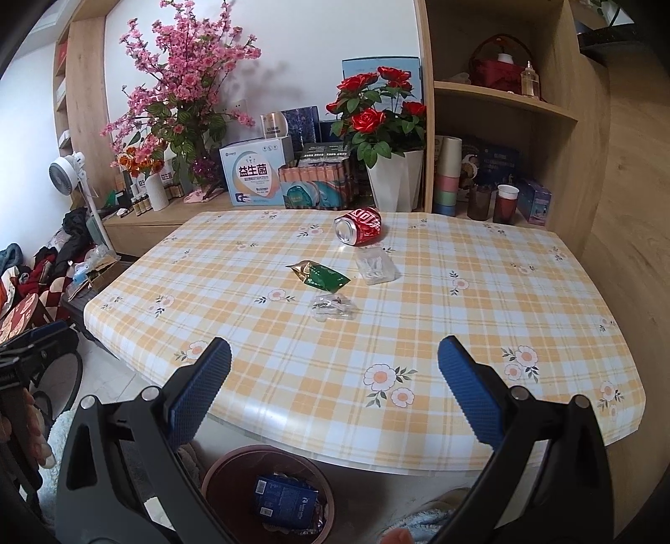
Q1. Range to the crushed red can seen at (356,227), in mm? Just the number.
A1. 515

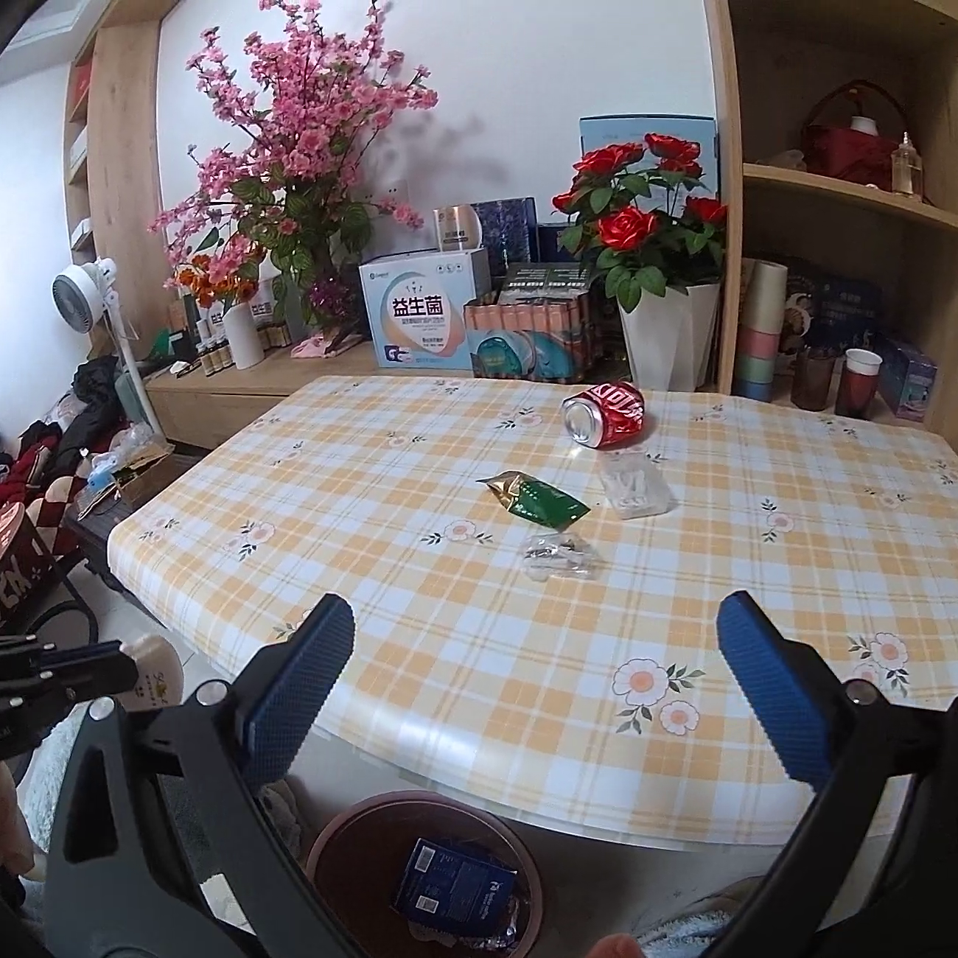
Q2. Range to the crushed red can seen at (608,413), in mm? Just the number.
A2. 545

